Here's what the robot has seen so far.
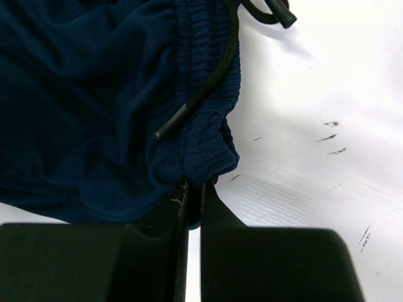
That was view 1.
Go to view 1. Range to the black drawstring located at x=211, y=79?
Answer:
Roughly 144 mm.
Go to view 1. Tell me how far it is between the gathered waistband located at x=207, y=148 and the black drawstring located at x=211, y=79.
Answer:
Roughly 41 mm.
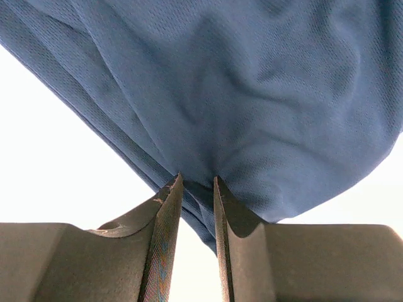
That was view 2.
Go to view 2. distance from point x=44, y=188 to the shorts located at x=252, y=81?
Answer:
Just about 143 mm.
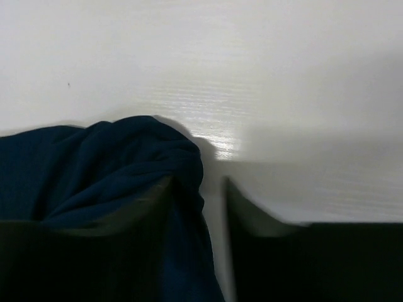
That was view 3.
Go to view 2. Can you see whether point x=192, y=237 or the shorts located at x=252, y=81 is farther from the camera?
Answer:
Point x=192, y=237 sits farther back.
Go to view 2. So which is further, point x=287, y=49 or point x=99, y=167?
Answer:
Probably point x=99, y=167.
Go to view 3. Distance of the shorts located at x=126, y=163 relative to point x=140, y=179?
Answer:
24 mm
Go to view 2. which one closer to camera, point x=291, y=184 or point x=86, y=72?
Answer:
Should be point x=86, y=72.
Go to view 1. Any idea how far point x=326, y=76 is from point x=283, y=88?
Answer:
34 mm or so.
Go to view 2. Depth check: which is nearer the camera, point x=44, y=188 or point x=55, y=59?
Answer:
Point x=55, y=59, by the look of it.
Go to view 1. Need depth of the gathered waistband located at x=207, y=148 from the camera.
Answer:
It's about 135 mm away.
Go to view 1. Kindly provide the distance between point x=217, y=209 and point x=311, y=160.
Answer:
133 mm or so.
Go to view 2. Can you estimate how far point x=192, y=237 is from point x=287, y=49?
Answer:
approx 147 mm
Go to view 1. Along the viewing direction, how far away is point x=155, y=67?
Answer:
Somewhere near 158 mm.
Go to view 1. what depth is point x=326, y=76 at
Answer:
Roughly 191 mm.
